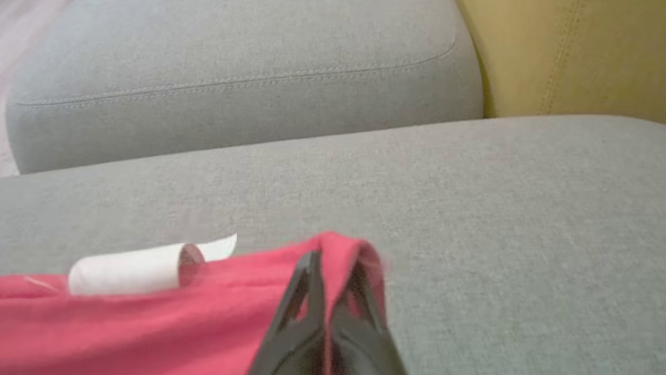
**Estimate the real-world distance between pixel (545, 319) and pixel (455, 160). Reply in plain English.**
About 12.8 centimetres apart.

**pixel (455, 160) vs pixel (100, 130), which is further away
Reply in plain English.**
It would be pixel (100, 130).

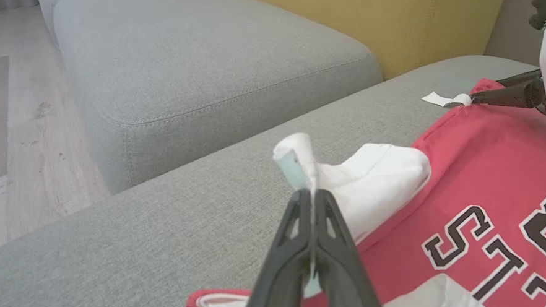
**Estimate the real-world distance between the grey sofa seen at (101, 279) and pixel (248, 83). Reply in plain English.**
About 37.5 centimetres apart.

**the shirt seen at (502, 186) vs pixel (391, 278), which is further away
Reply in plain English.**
It would be the shirt seen at (502, 186).

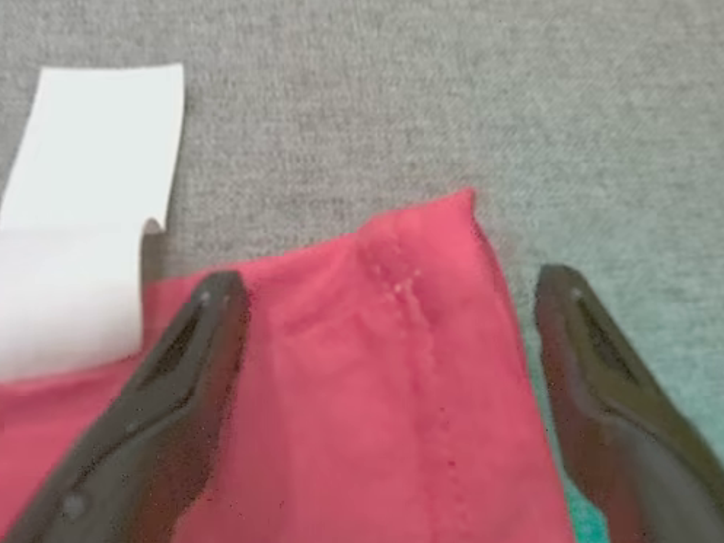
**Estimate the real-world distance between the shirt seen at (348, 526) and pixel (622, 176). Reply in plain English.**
About 7.6 centimetres apart.

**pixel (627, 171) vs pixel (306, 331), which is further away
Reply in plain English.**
It would be pixel (627, 171).

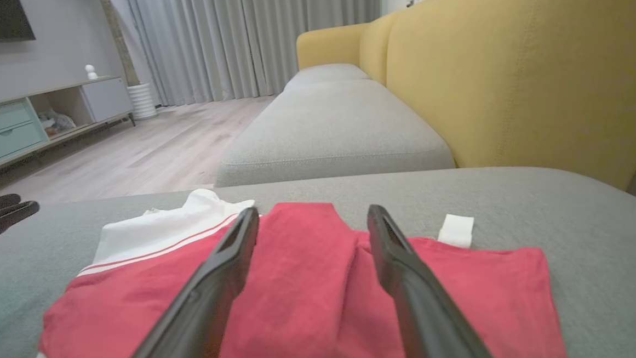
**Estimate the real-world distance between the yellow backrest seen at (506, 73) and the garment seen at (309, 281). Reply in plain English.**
About 51.7 centimetres apart.

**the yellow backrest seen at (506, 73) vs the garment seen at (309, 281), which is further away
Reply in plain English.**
It would be the yellow backrest.

